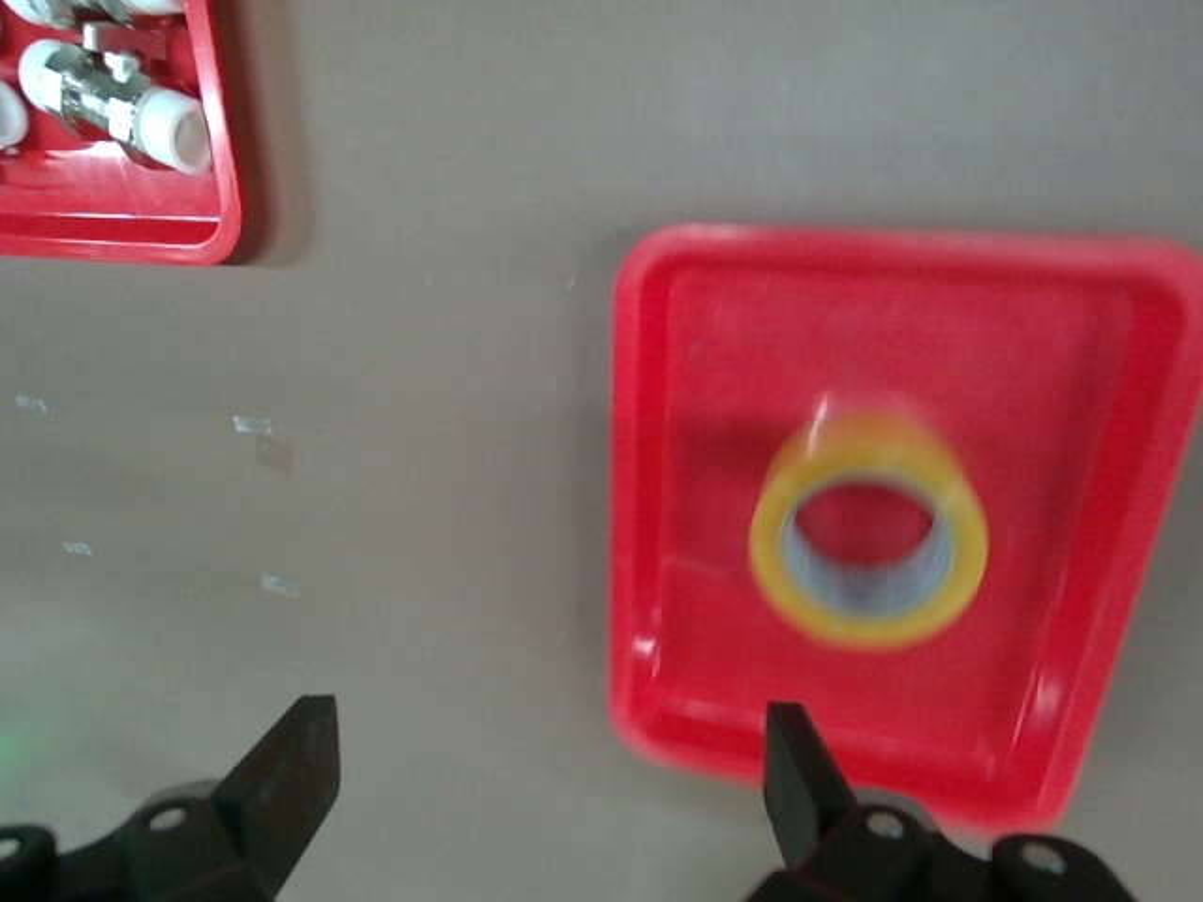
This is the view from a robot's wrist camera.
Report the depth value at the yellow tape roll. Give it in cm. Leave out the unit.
36.8
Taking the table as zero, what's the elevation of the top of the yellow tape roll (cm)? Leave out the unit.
5.3
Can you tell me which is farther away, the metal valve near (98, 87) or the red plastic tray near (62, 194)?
red plastic tray
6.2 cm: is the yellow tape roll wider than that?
Yes
